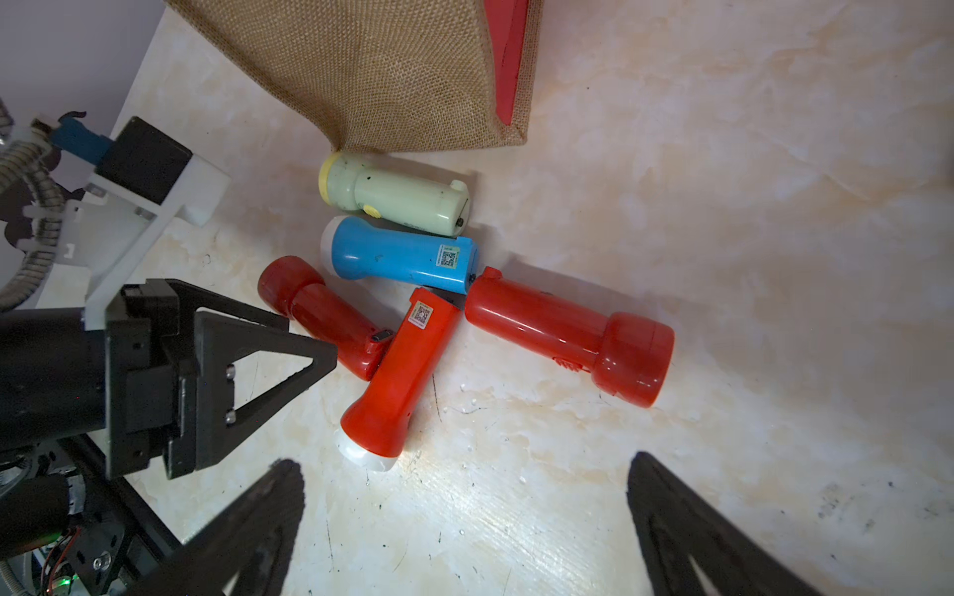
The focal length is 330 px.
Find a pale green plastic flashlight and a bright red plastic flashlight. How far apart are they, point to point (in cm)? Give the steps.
Pale green plastic flashlight: pixel (429, 205), depth ≈ 24.6 cm
Bright red plastic flashlight: pixel (617, 346), depth ≈ 18.3 cm
Offset in the image plane ≈ 14.0 cm
Depth offset = 24.6 − 18.3 = 6.3 cm
Distance = √(offset in the image plane² + depth offset²) = √(14.0² + 6.3²) = 15.4 cm
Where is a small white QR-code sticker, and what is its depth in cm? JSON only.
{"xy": [422, 311], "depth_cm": 23.7}
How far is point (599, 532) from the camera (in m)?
0.21
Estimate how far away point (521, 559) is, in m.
0.22
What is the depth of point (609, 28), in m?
0.26
